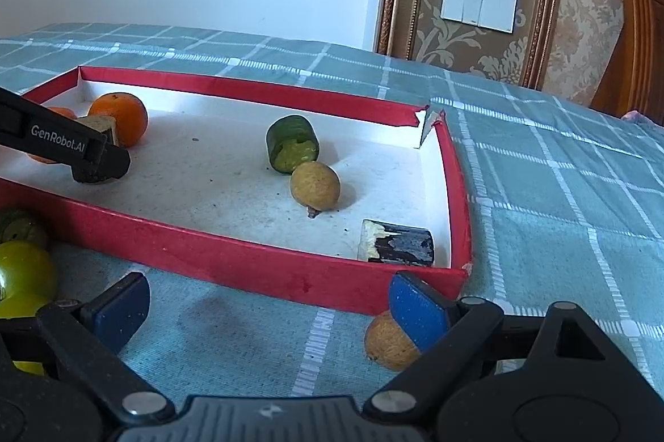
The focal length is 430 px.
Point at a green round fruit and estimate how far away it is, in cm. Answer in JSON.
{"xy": [17, 266], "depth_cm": 15.1}
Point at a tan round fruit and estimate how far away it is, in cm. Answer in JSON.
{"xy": [313, 181], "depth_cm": 23.8}
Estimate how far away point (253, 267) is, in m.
0.17
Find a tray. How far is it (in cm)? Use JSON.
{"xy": [200, 207], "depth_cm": 24.5}
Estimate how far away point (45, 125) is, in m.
0.15
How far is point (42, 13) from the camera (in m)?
0.87
